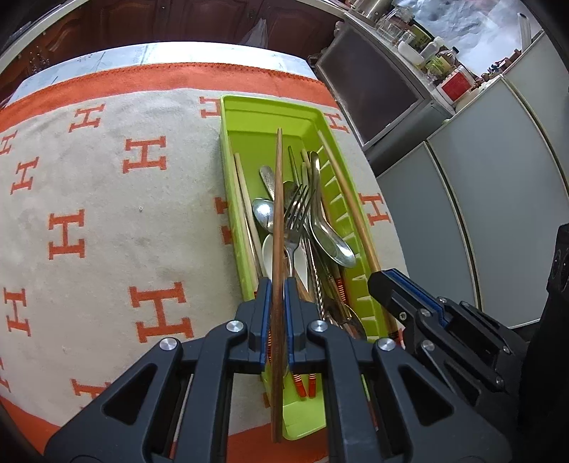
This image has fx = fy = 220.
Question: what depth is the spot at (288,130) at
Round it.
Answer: Approx. 25 cm.

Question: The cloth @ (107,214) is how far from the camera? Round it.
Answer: Approx. 15 cm.

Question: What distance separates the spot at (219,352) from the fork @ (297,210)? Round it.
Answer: Approx. 15 cm.

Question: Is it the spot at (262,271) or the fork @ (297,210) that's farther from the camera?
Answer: The fork @ (297,210).

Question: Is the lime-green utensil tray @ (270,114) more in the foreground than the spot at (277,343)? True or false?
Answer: False.

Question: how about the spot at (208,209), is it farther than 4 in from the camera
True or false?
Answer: True.

